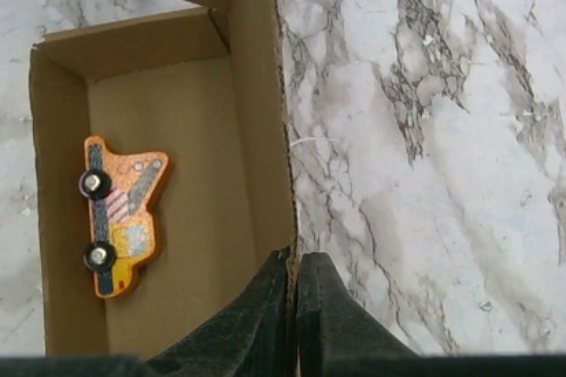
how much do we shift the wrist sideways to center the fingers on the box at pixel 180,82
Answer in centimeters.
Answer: 7.4cm to the left to line up with the box at pixel 180,82.
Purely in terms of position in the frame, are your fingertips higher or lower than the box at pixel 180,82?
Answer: The fingertips are lower in the frame.
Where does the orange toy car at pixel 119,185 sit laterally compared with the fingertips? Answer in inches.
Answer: That's 3.9in to the left.
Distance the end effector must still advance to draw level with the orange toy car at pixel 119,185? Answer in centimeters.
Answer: 10.9cm in the pointing direction.
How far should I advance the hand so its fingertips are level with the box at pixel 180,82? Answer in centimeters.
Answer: 17.3cm more.
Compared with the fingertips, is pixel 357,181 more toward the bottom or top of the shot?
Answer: Pixel 357,181 is nearer the top of the shot than the fingertips.
